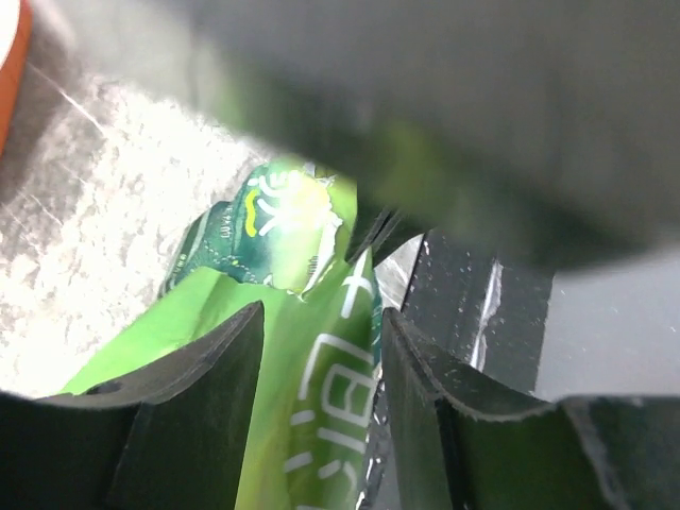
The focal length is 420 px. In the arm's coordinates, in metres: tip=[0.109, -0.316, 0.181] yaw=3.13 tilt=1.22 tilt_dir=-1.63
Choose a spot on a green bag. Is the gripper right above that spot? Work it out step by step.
Green bag: pixel (270, 247)
Spot straight below the gripper: (322, 307)
Gap right in the picture ≈ -0.021 m
Gap up in the picture ≈ 0.034 m
Picture right, in the arm's axes = (cos(yaw), sin(yaw)) = (cos(3.13), sin(3.13)) = (-1.000, 0.012)
Picture up, in the arm's axes = (-sin(yaw), cos(yaw)) = (-0.012, -1.000)
Move = gap right · picture right + gap up · picture up = -0.021 · (-1.000, 0.012) + 0.034 · (-0.012, -1.000) = (0.021, -0.034) m
Target = tip + move = (0.109, -0.316) + (0.021, -0.034) = (0.130, -0.350) m
Distance to move = √(0.021² + (-0.034)²) = 0.040 m
Lined up (within 0.02 m)? 0.040 ≥ 0.02, so no
